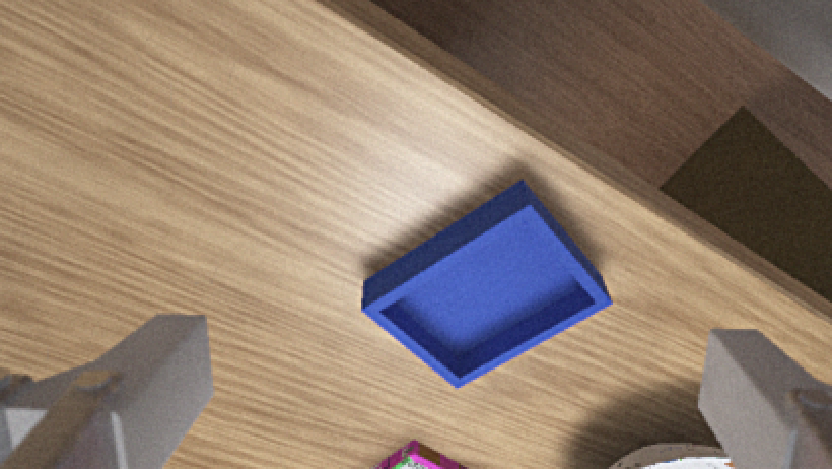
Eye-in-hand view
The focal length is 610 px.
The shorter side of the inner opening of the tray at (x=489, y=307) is 5.7 centimeters.
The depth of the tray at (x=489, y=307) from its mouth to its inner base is 1.3 centimeters.
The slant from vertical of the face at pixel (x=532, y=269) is 90 deg.
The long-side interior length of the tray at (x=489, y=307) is 7.4 centimeters.
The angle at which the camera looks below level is 53 deg.
